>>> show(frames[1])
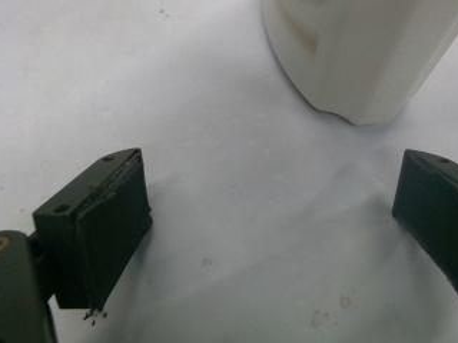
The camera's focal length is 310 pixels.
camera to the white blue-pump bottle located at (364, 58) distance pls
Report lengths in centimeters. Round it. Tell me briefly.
Looks like 9 cm.

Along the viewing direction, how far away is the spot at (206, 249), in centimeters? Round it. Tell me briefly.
Its depth is about 10 cm.

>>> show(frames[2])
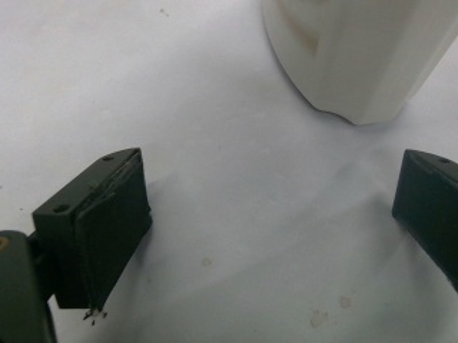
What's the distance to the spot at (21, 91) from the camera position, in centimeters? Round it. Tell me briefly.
Close to 13 cm.

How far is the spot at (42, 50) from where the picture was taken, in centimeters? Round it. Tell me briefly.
It's 14 cm away.

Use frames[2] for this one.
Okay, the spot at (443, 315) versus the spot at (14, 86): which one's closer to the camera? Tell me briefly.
The closer one is the spot at (443, 315).

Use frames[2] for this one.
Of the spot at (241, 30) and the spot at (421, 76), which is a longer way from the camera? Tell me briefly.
The spot at (241, 30) is further away.

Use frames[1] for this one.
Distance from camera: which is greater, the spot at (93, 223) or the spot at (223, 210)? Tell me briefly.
Looks like the spot at (223, 210).

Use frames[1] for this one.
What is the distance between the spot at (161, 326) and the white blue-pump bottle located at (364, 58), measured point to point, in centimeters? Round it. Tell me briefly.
Best guess: 10 cm.

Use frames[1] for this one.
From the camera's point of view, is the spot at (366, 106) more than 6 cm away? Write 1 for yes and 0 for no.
1

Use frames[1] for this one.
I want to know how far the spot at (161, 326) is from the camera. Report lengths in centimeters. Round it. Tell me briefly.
The depth is 9 cm.

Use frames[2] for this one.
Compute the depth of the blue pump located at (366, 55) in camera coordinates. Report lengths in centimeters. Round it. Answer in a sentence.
The camera is 9 cm from the blue pump located at (366, 55).

